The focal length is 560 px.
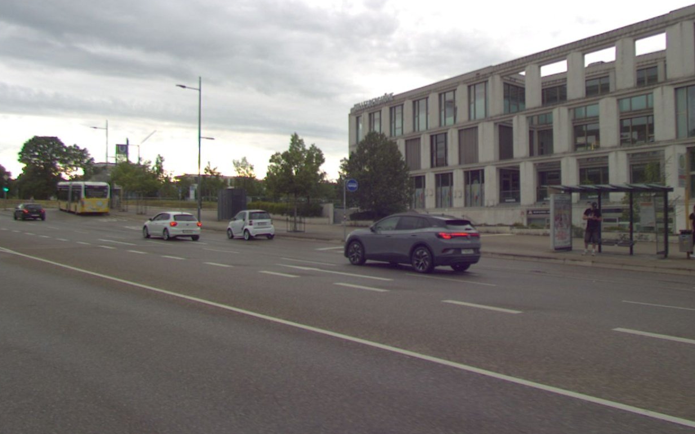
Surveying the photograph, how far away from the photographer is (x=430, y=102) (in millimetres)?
56472

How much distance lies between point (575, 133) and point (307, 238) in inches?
1268

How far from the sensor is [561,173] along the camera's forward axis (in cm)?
4288

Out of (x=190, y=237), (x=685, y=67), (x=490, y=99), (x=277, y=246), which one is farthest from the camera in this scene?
(x=490, y=99)

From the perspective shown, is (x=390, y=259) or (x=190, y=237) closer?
(x=390, y=259)

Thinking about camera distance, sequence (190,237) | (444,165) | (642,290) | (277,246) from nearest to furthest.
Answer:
(642,290) < (277,246) < (190,237) < (444,165)

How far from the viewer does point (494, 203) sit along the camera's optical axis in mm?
49014

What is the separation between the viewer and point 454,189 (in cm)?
5346

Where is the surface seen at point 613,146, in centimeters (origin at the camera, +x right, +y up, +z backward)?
(1932, 495, -3907)

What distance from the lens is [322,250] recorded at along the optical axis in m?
24.7

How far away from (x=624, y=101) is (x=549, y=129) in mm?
7512

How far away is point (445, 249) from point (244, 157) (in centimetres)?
4950

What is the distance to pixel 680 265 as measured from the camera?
51.5ft

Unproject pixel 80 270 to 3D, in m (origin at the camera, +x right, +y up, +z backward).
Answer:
(-6.17, -1.19, -13.78)

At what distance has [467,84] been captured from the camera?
51.8m

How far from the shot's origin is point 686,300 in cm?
1039

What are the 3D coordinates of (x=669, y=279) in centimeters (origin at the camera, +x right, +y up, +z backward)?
(843, -160, -1410)

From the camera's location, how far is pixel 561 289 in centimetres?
1206

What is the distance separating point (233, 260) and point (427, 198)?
4082 cm

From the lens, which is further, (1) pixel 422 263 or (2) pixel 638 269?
(2) pixel 638 269

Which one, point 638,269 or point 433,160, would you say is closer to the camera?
point 638,269

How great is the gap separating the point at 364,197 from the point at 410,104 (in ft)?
70.2

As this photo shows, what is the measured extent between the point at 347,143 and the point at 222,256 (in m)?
51.4
